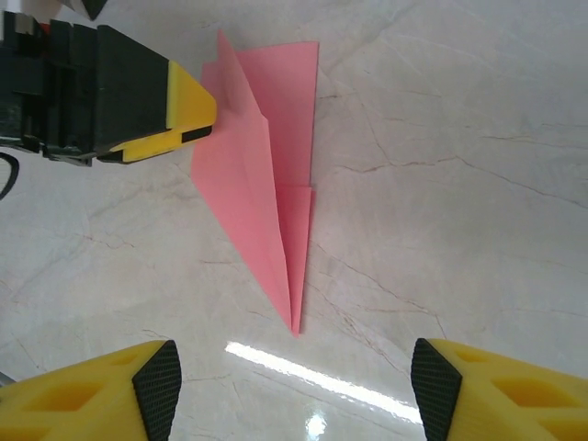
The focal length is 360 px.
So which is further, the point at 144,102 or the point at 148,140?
point at 148,140

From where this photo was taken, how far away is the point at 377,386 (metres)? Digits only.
0.205

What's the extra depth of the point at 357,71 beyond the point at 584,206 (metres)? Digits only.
0.052

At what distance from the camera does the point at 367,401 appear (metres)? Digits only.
0.207

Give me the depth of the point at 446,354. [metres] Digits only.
0.077

